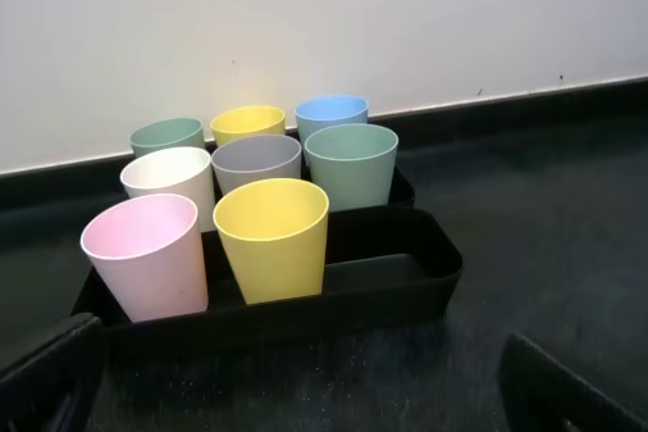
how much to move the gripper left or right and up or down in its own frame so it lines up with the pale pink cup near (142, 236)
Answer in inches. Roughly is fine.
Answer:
The gripper should go 4in left and 3in down.
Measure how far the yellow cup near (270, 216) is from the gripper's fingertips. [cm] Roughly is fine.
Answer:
20cm away.
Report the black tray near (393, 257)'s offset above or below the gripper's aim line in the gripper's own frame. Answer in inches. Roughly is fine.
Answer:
You'd move 4in down.
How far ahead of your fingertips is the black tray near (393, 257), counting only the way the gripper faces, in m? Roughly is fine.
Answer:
Approximately 0.22m.
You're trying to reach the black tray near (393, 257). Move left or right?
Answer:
Should be right.
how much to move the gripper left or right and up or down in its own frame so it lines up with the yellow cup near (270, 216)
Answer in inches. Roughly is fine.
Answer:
Move 1in left and 2in down.
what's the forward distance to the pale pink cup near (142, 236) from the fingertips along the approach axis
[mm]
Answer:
It's 182mm.
